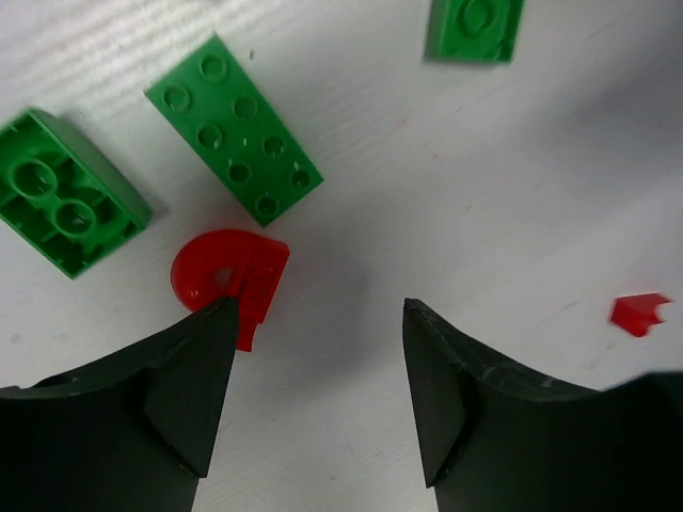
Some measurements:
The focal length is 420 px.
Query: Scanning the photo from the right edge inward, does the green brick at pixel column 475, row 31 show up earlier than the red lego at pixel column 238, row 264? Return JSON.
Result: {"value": "yes"}
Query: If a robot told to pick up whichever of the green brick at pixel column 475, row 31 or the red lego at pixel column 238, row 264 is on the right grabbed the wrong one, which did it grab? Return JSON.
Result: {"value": "the red lego"}
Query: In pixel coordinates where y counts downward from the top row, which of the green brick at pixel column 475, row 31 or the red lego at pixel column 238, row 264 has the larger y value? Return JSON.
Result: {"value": "the red lego"}
